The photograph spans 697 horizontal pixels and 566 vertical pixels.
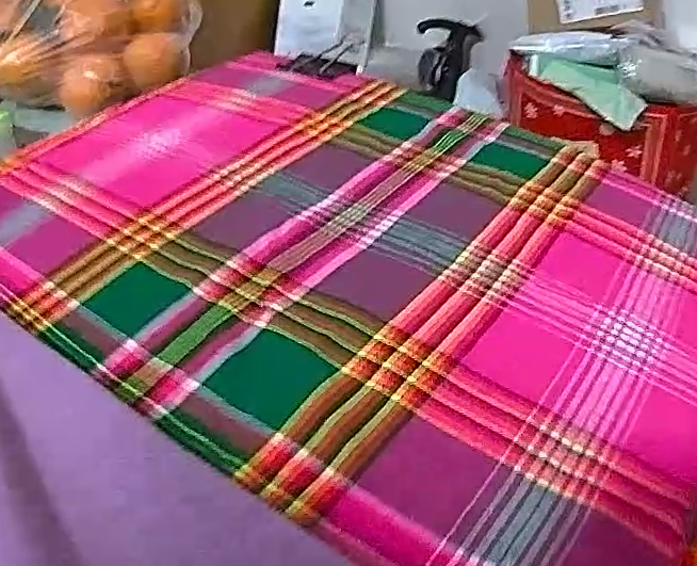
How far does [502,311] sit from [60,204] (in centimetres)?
22.8

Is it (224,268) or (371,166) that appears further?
(371,166)

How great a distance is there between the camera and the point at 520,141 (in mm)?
373

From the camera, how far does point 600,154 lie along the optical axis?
85.7 centimetres

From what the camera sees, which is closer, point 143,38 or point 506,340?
point 506,340

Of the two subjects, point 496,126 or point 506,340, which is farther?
point 496,126

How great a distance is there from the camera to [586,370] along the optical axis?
9.00 inches

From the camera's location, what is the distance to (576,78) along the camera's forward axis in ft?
2.778

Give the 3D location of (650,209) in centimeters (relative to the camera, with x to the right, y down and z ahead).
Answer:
(16.0, -4.5, 32.2)

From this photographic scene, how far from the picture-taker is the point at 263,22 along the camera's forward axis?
126.4 cm

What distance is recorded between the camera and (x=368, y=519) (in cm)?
17.9

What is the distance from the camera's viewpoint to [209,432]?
0.204 meters

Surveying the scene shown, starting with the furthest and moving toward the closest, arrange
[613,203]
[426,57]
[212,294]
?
[426,57] > [613,203] > [212,294]

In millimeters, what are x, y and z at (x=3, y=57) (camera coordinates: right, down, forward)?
(-391, -283, 657)

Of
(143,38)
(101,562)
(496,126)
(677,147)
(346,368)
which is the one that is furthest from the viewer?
(677,147)

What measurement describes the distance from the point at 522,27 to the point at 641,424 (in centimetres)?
106.5

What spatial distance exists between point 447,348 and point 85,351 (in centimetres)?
13.6

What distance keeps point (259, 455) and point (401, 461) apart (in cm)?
4.4

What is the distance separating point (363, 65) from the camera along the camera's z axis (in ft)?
3.976

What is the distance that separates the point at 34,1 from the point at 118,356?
0.620 m

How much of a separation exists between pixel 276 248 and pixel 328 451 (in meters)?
0.112

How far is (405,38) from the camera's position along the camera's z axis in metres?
1.273

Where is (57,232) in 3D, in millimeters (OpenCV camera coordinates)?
(-142, -29, 299)
